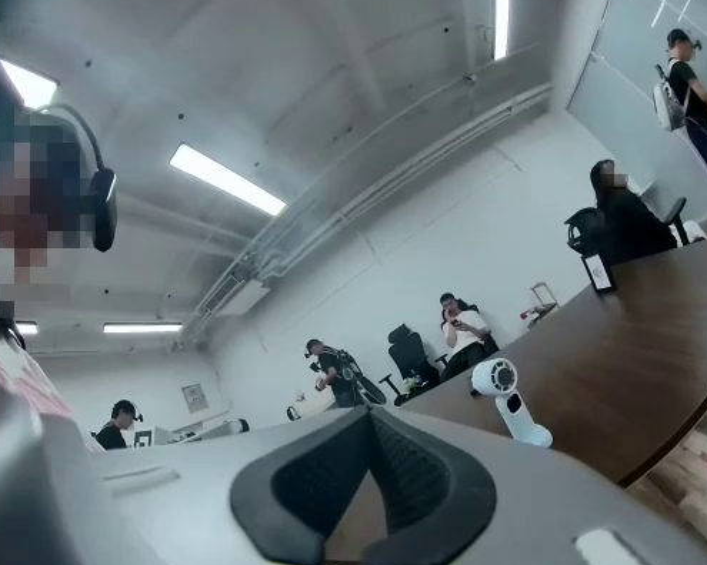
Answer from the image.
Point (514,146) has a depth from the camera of 2.42 m.
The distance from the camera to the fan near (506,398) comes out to 0.27 m.
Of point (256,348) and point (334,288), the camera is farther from point (256,348).
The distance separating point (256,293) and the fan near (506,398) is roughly 3.72 m.
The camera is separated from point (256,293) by 3.49 m.
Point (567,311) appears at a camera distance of 0.60 m.
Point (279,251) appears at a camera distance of 3.20 m.
